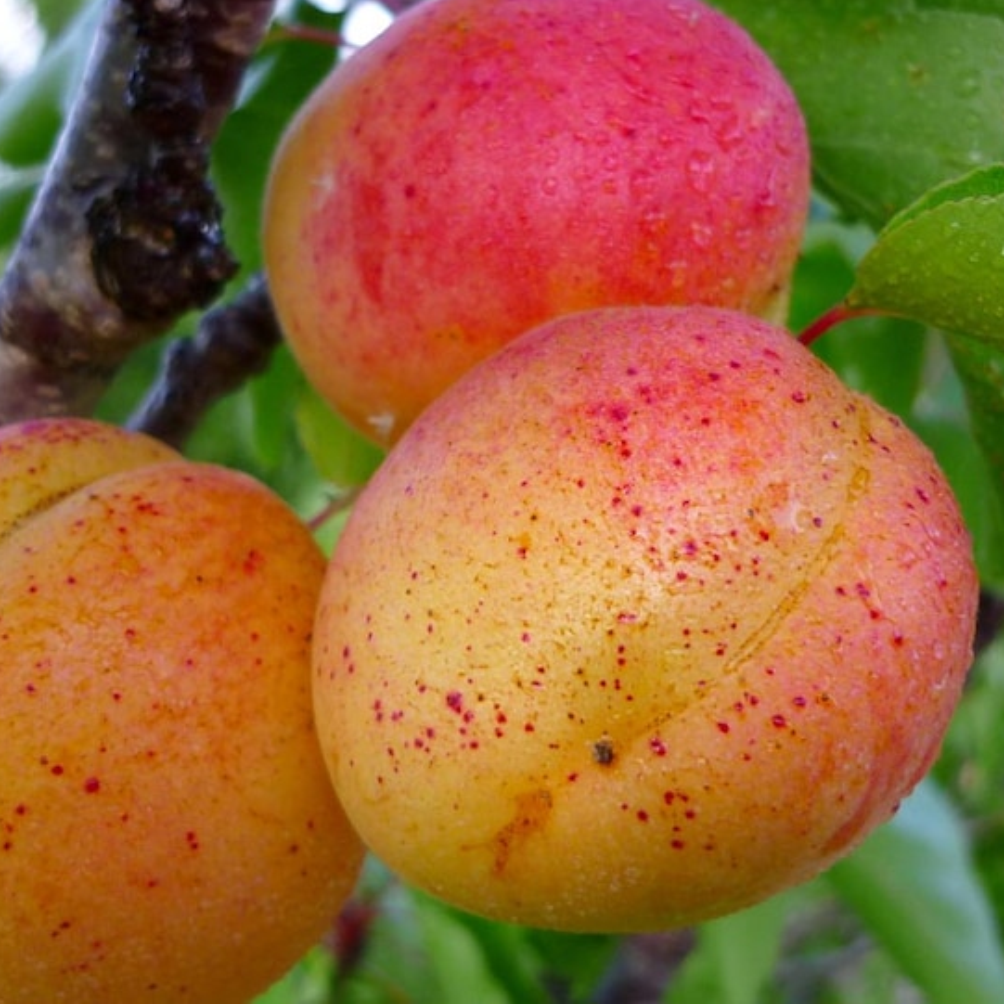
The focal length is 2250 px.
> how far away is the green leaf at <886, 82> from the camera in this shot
It's 20.7 centimeters away.
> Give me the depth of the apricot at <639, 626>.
Approximately 16.2 centimeters.
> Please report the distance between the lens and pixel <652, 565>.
16.1 centimeters.
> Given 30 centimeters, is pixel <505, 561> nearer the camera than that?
yes
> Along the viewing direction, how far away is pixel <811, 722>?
I'd say 16.1 centimeters.
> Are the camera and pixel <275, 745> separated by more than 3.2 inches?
yes
